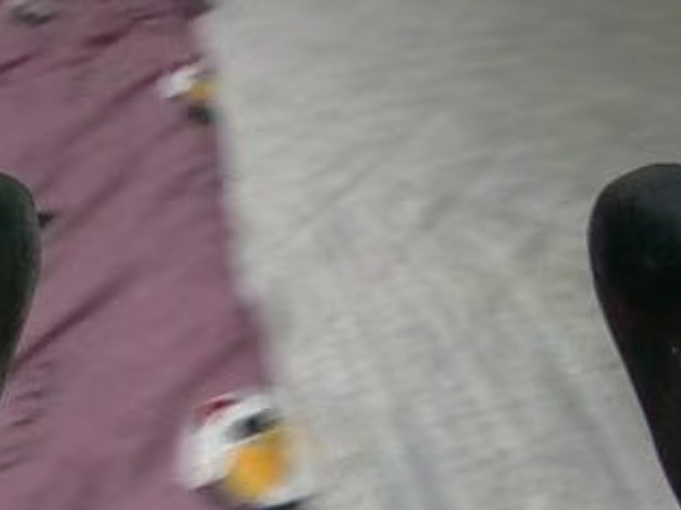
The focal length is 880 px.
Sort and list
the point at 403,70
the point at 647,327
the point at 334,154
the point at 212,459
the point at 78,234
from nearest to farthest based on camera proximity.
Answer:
the point at 647,327 < the point at 212,459 < the point at 78,234 < the point at 334,154 < the point at 403,70

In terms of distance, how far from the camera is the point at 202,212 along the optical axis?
0.734 metres

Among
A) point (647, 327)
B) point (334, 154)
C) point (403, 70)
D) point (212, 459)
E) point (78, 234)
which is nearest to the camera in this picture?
point (647, 327)

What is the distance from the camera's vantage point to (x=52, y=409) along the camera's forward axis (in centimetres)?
56.1

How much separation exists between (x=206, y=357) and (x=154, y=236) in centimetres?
14.1

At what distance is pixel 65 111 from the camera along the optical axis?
0.853 metres

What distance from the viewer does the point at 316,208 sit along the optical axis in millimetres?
784

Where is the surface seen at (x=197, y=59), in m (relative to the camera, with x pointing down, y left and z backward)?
(-0.219, 0.161, -0.963)

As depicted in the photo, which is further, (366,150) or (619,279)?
(366,150)

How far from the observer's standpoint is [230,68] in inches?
39.52

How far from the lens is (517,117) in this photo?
3.044 feet

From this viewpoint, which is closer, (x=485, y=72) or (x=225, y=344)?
(x=225, y=344)

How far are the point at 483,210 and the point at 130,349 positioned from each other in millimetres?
344

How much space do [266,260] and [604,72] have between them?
51.6 cm

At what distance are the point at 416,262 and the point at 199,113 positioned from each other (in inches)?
11.39

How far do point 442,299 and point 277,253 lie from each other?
13.9 cm

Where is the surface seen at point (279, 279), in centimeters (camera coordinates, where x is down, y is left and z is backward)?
(1.9, 4.9, -70.2)

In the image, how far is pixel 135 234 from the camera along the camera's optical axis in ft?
2.297

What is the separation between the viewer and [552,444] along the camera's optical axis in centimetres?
58.4

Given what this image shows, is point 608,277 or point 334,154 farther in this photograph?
point 334,154

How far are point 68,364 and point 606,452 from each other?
353 mm

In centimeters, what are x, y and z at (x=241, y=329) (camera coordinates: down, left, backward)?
(5.2, 7.2, -62.8)

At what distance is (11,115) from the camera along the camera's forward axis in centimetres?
84.8
